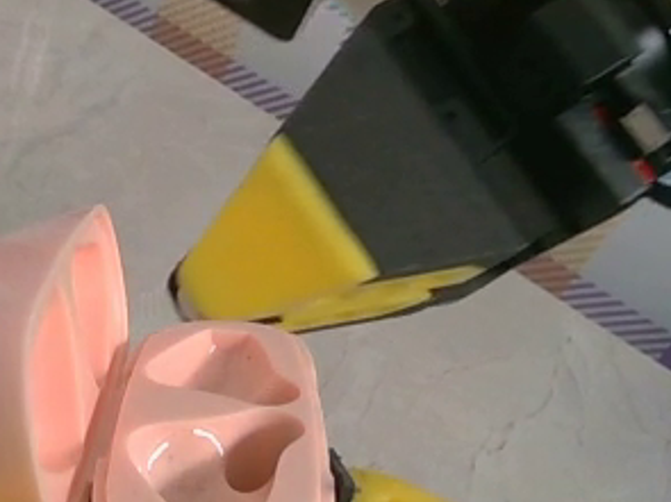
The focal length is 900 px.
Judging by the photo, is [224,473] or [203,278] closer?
[224,473]

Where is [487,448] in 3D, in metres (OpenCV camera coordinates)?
(0.085, 0.112, 0.535)

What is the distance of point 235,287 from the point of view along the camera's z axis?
187 mm

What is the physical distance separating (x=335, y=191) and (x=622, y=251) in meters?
0.603

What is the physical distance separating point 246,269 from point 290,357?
0.091 m

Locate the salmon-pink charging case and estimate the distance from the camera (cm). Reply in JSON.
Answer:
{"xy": [210, 430], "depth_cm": 8.3}

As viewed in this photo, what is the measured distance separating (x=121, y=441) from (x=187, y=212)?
0.515 meters

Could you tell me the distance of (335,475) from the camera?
0.280 feet

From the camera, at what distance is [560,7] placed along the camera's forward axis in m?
0.188

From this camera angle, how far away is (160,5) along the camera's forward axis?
82.3 cm

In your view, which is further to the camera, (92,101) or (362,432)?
(92,101)

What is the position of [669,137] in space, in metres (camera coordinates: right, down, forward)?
(0.067, -0.024, 0.191)

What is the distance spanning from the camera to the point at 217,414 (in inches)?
3.29

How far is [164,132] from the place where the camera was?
645mm

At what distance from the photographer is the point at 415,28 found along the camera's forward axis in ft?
0.662

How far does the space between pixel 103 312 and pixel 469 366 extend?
50.6 centimetres

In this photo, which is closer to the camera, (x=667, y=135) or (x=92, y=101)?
(x=667, y=135)

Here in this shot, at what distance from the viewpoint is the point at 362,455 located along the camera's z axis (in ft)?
1.600
